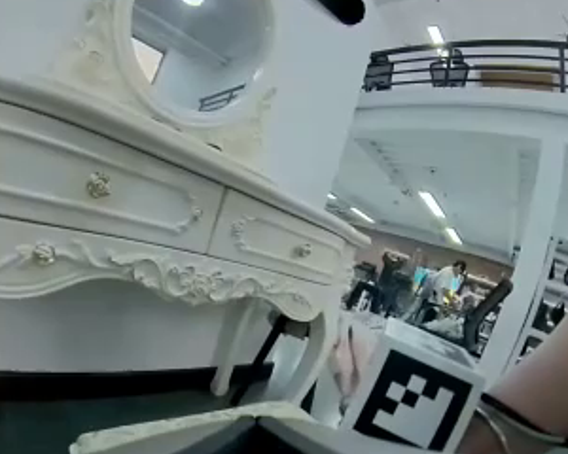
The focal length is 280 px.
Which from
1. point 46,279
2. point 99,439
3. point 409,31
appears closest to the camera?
point 99,439

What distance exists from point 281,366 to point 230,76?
131.1 cm

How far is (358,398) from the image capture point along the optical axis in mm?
139

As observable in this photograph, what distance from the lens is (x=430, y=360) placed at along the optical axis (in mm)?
137

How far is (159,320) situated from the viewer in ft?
2.80

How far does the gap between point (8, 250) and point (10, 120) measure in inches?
5.67

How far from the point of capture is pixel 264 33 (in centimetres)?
91.9

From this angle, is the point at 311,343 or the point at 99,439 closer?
the point at 99,439

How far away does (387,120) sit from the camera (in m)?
3.27

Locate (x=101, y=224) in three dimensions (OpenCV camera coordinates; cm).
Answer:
(-23.1, -1.0, 32.2)

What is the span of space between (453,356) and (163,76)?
87.4 cm

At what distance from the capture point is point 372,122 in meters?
3.41

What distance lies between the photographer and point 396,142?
3686 mm

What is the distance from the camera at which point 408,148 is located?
148.14 inches

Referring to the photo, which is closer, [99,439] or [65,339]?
[99,439]

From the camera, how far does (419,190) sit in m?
4.89

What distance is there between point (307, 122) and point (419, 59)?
3.18m

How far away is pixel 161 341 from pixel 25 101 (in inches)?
33.48

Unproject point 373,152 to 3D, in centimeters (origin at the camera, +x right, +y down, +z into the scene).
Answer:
(136.6, -114.9, 433.5)

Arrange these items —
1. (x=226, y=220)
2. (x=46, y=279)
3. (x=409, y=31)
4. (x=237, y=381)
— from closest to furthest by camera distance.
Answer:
1. (x=46, y=279)
2. (x=226, y=220)
3. (x=237, y=381)
4. (x=409, y=31)

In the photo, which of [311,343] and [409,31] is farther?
[409,31]

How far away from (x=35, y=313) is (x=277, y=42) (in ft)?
3.75

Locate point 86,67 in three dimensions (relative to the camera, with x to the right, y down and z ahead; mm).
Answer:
(-452, -402, 556)
